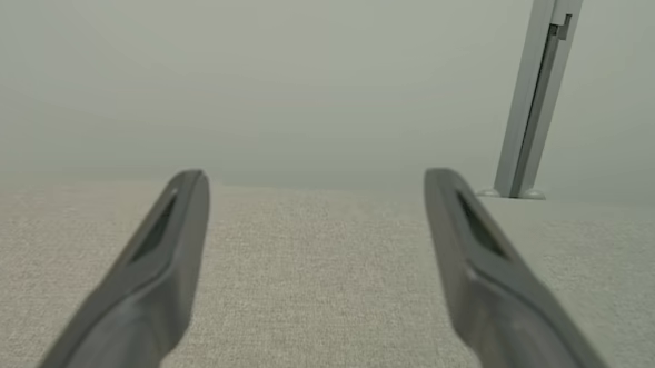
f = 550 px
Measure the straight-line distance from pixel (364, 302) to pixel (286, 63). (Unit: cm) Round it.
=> approximately 43 centimeters
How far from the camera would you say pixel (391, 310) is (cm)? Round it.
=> approximately 34 centimeters
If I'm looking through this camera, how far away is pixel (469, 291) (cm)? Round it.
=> approximately 8 centimeters
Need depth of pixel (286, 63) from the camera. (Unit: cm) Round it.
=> approximately 71 centimeters
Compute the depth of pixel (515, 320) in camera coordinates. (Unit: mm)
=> approximately 73 millimeters
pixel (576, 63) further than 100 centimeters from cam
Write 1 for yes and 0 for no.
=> 0
